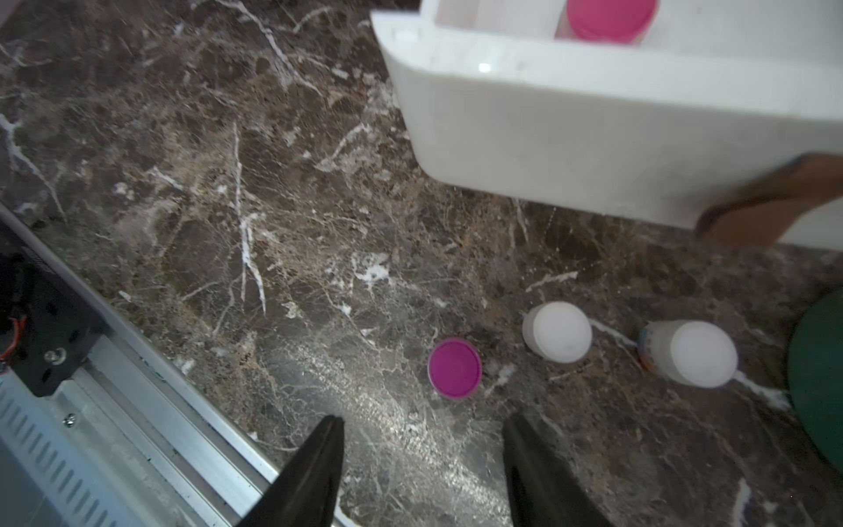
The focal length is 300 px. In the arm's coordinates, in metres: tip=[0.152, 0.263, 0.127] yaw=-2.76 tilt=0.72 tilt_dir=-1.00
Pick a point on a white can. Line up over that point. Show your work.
White can: pixel (686, 350)
Going straight down, the gripper lands at: (441, 391)
Offset right in the picture ≈ 0.136 m
Offset up in the picture ≈ 0.024 m
Picture right, in the arm's axes = (cos(yaw), sin(yaw)) = (cos(-2.76), sin(-2.76)) = (-0.928, -0.372)
Picture up, in the arm's axes = (-sin(yaw), cos(yaw)) = (0.372, -0.928)
Move = offset right × picture right + offset up × picture up = 0.136 × (-0.928, -0.372) + 0.024 × (0.372, -0.928) = (-0.117, -0.073) m
Goal = tip + move = (0.152, 0.263) + (-0.117, -0.073) = (0.035, 0.190) m
Distance to move = √((-0.117)² + (-0.073)²) = 0.138 m
Already lined up (within 0.02 m)? 0.138 ≥ 0.02, so no
